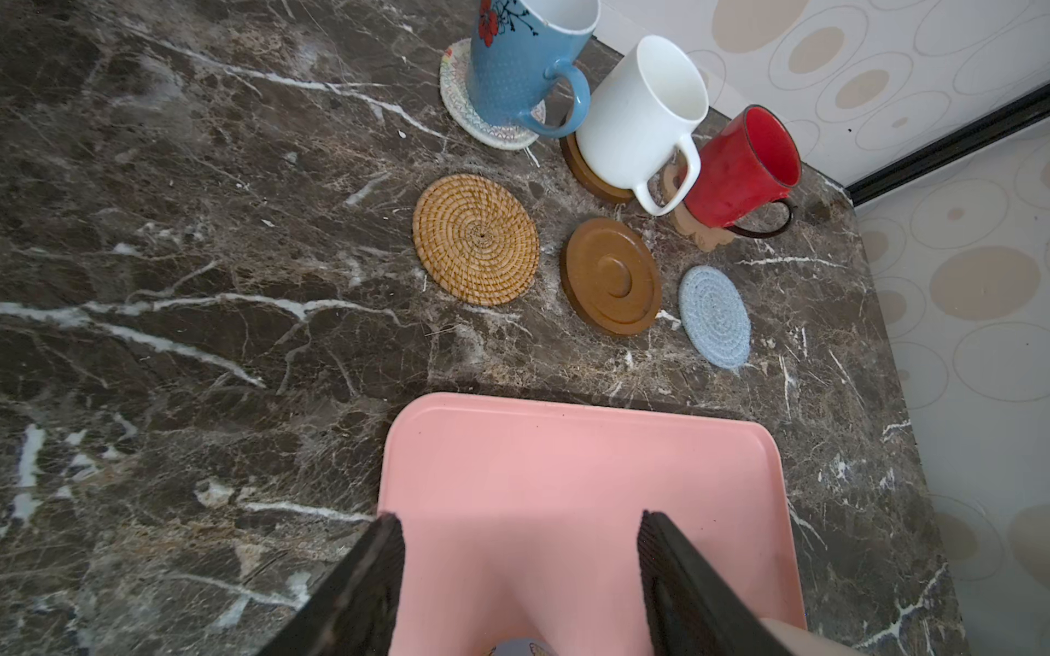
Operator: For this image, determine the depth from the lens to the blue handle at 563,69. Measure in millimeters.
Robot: Maybe 260mm.
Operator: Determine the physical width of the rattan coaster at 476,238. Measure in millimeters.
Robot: Looks like 106mm.
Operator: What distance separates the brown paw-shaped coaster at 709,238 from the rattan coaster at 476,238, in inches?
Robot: My estimate is 11.4in.
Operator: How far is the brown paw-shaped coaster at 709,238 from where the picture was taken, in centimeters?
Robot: Close to 42.8cm.
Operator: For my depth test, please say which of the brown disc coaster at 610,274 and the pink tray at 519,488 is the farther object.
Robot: The brown disc coaster, it's more distant.
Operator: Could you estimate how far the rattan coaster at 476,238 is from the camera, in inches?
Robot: Estimated at 11.6in.
